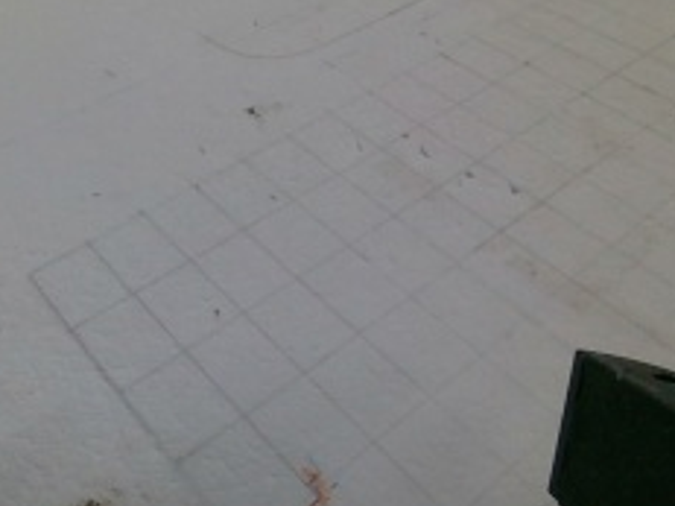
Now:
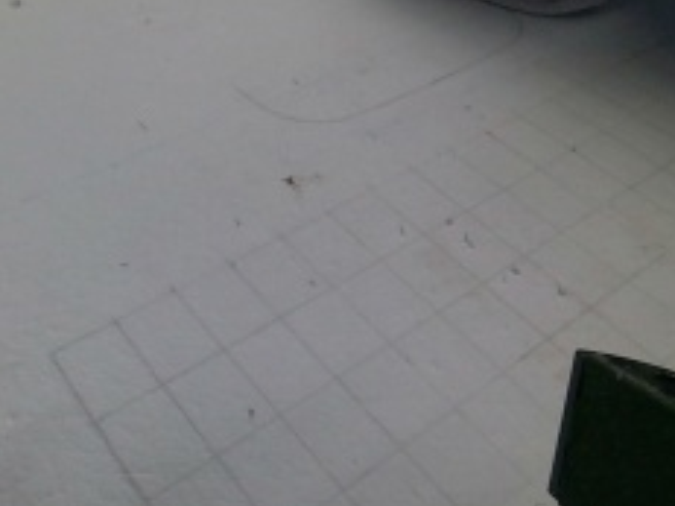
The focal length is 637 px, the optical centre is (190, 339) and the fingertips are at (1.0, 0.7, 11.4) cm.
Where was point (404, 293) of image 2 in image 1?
[362, 201]
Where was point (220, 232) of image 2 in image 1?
[185, 160]
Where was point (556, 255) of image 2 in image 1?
[509, 158]
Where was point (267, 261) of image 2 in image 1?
[230, 182]
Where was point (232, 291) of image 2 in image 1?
[197, 209]
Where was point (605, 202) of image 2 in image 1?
[557, 108]
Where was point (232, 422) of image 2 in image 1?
[199, 321]
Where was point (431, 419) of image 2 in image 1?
[386, 307]
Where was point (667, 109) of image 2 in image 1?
[621, 21]
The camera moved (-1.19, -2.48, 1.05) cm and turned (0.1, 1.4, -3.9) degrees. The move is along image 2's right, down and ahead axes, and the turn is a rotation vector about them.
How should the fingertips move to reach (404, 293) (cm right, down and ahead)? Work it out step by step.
In image 1: (362, 201)
Lens distortion: small
Without the rotation = (362, 201) rotated by (-0.1, -1.4, 3.9) degrees = (354, 214)
Parallax in y = 214 − 293 = -79 px
Pixels from centre = 214 − 339 = -125 px
Depth = (focal length × move down − pixels from centre × move ahead) ÷ parallax = (637 × (-2.48) − (-125) × 1.05) ÷ (-79) = (-1579.76 − (-131.25)) ÷ (-79) = -1448.51 ÷ (-79) = 18.3 cm
Right of the camera = (x − centre x) × depth ÷ focal length = (404 − 190) × 18.3 ÷ 637 = 6.1 cm
Down from the camera = (y − centre y) × depth ÷ focal length = (293 − 339) × 18.3 ÷ 637 = -1.3 cm
Offset = (right, down, depth) − fingertips = (6.1, -1.3, 18.3) − (1.0, 0.7, 11.4) = (5.1, -2.0, 6.9) cm
Would closing now pinch that exact spot? no
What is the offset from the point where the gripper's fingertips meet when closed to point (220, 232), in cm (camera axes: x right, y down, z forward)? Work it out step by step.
In image 1: (185, 160)
Lens distortion: small
Without the rotation = (185, 160) rotated by (-0.1, -1.4, 3.9) degrees = (182, 161)
Parallax in y = 161 − 232 = -71 px
Pixels from centre = 161 − 339 = -178 px
Depth = (focal length × move down − pixels from centre × move ahead) ÷ parallax = (637 × (-2.48) − (-178) × 1.05) ÷ (-71) = (-1579.76 − (-186.9)) ÷ (-71) = -1392.86 ÷ (-71) = 19.6 cm
Right of the camera = (x − centre x) × depth ÷ focal length = (220 − 190) × 19.6 ÷ 637 = 0.9 cm
Down from the camera = (y − centre y) × depth ÷ focal length = (232 − 339) × 19.6 ÷ 637 = -3.3 cm
Offset = (right, down, depth) − fingertips = (0.9, -3.3, 19.6) − (1.0, 0.7, 11.4) = (-0.1, -4.0, 8.2) cm
Would closing now pinch that exact spot? no
